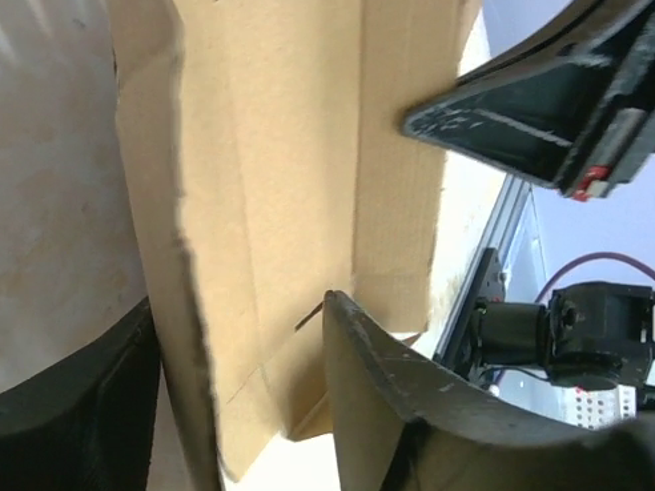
The spot at pixel (589, 72) lies at roughly twenty-seven centimetres from the camera.
Between the spot at pixel (345, 55) and the spot at pixel (257, 389), the distance is seventeen centimetres.
The camera is separated from the spot at pixel (257, 389) by twenty-nine centimetres.
The estimated depth of the spot at pixel (433, 343) from the camera is fifty-two centimetres.
